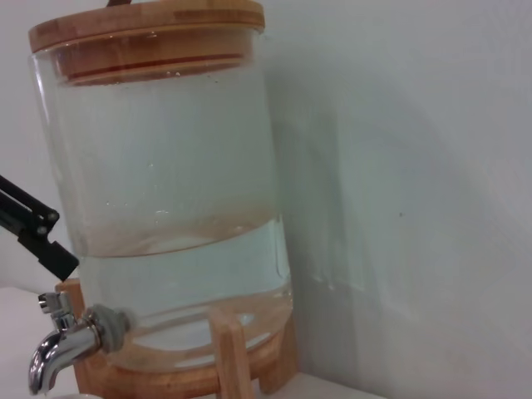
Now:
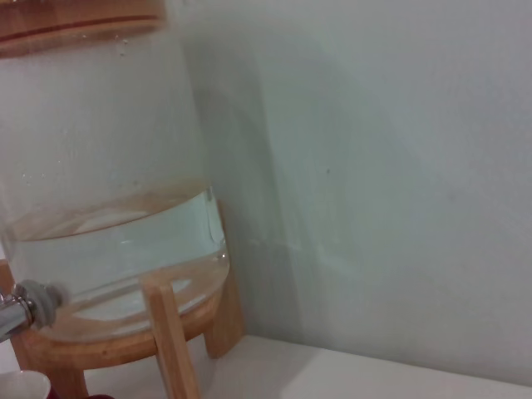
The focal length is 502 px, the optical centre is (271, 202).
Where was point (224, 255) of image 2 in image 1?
[289, 292]
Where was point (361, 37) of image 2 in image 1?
[448, 80]
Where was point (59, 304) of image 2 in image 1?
[127, 330]
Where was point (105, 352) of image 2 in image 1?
[168, 384]
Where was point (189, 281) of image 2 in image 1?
[253, 316]
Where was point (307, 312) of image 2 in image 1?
[366, 355]
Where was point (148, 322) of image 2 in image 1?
[212, 358]
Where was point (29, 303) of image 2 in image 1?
[99, 329]
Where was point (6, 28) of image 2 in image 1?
[103, 60]
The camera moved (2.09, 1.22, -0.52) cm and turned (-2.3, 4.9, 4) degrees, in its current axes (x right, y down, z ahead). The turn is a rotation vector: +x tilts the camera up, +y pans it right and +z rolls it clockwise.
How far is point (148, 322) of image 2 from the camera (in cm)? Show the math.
Same point in image 1: (212, 358)
Lens distortion: small
Without the rotation = (212, 358) rotated by (2.3, -4.9, -4) degrees = (179, 343)
Disparity in x = 179 - 148 = 31 px
Pixels from centre = 179 - 271 = -92 px
Depth = (focal length × move right - pixels from centre × move ahead) / disparity = (502 × 2.09 - (-92) × (-0.52)) / 31 = (1049.18 - 47.84) / 31 = 1001.34 / 31 = 32.3 cm
